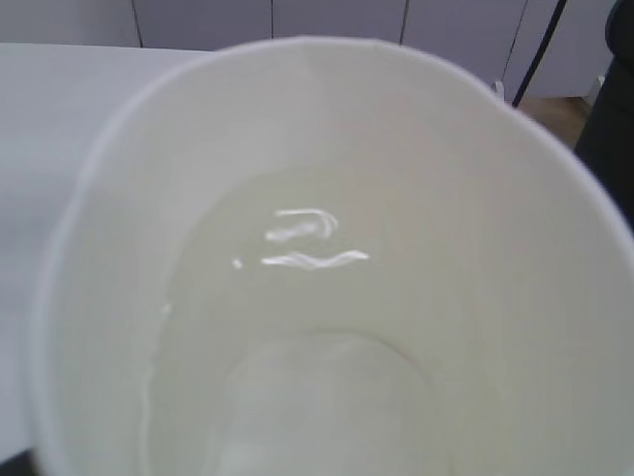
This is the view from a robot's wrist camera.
Depth reading at point [78, 69]? Tell me briefly.
Measured from the camera, point [78, 69] is 0.47 meters away.
Along the viewing direction, how far away is point [469, 26]? Tell me briefly.
The depth at point [469, 26] is 1.60 meters.
Would point [632, 13] be more than 0.4 meters from the camera in this shot? (Y/N)
N
Find the distance between point [240, 27] and the camera. Tell me briefly.
The distance between the lens and point [240, 27] is 1.46 meters.
Straight-line distance, point [400, 32] to point [632, 13]? Answer in a sentence.
The segment joining point [400, 32] and point [632, 13] has a length of 1.43 meters.
From where this photo was taken, how far away is point [330, 28]? Tell me briefly.
Point [330, 28] sits 1.52 meters from the camera.
Figure out whether point [400, 32] or point [117, 6] is nearer the camera. Answer in a sentence.
Of point [400, 32] and point [117, 6], the one nearer the lens is point [117, 6].
Tell me how far it is between point [78, 69] and point [117, 6]. Tell me briefly.
The distance separating point [78, 69] and point [117, 6] is roughly 0.92 meters.
